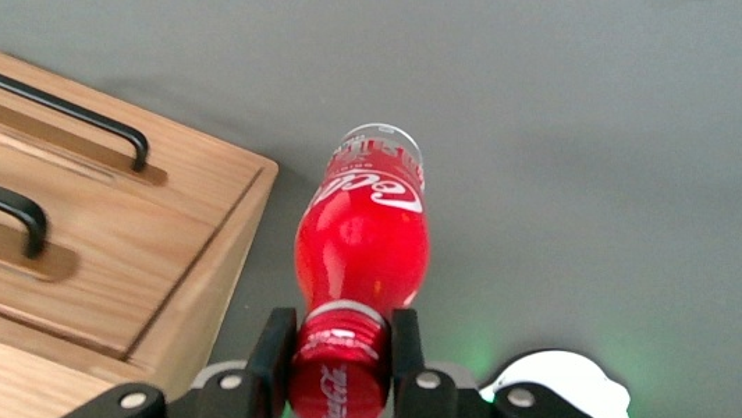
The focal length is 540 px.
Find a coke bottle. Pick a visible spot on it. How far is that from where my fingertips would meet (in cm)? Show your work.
Where the fingertips would meet: pixel (336, 339), depth ≈ 15.5 cm
Coke bottle: pixel (361, 238), depth ≈ 18.3 cm
Ahead = object depth - fingertip depth = 18.3 - 15.5 = 2.8 cm
Right of the fingertips ≈ 0.7 cm
Down from the fingertips ≈ -2.5 cm
Total distance = √(ahead² + right² + down²) = √(2.8² + 0.7² + (-2.5)²) = 3.8 cm
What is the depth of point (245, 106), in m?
0.560
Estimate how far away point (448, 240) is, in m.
0.605
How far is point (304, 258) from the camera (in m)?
0.194
